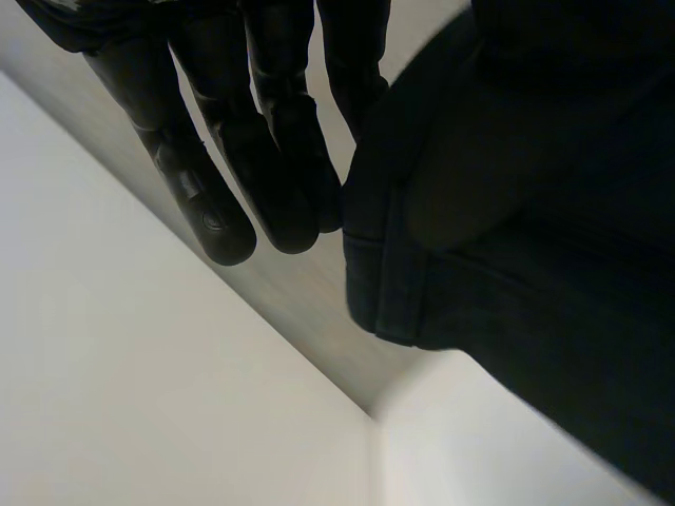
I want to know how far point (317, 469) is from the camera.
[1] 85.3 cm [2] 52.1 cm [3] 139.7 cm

2

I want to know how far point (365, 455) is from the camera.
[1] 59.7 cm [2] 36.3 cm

1

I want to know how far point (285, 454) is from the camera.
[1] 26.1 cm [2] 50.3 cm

2

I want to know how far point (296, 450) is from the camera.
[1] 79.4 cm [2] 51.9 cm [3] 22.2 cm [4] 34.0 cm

2

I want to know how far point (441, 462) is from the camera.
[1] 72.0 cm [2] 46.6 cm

2

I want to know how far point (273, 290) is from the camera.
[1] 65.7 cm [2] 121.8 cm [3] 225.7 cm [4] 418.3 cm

1

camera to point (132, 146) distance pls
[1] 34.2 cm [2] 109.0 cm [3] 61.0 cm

3

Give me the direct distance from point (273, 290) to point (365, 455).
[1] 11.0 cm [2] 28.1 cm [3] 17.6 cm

2

